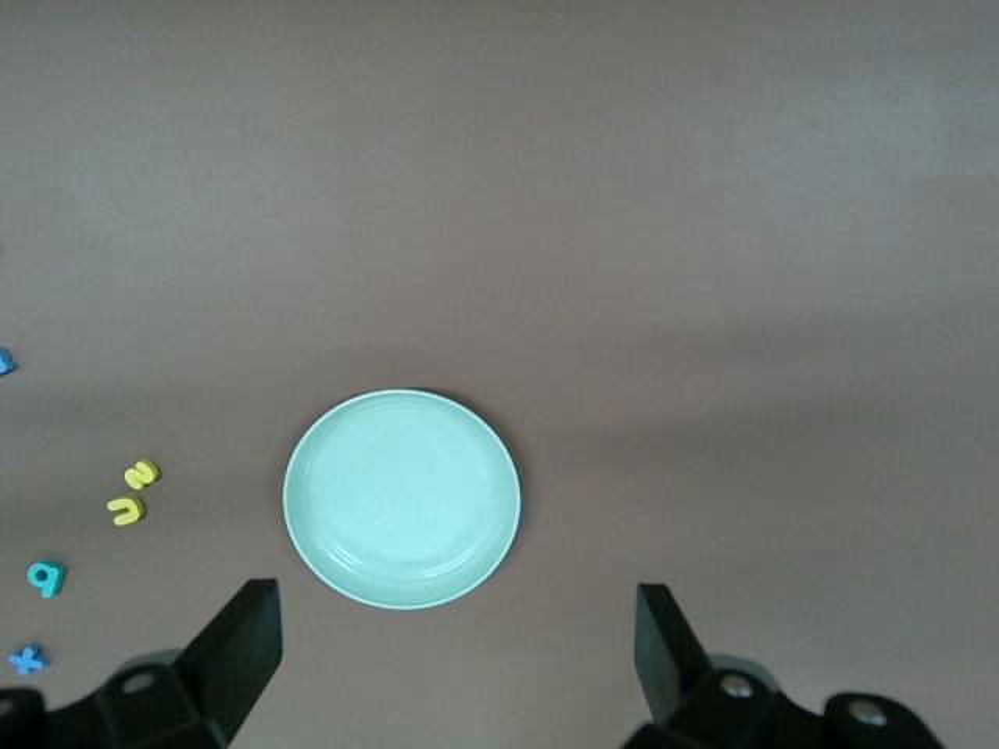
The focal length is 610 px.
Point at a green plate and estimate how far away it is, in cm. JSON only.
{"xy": [401, 496], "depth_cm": 53.0}
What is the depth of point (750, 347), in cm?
51.2
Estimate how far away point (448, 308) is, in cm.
49.9
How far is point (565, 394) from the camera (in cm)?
51.7
